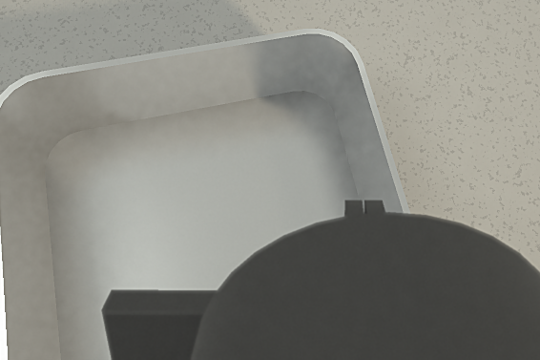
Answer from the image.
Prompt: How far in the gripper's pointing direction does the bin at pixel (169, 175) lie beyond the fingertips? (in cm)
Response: Approximately 19.3 cm

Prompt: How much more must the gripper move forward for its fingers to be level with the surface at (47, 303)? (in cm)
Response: Approximately 11.9 cm

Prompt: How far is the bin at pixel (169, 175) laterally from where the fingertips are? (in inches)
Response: Left by 4.3 in

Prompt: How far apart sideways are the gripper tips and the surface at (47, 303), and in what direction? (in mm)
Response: Left by 162 mm

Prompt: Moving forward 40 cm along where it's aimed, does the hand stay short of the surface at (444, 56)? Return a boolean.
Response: False

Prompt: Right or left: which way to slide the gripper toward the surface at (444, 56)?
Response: Right

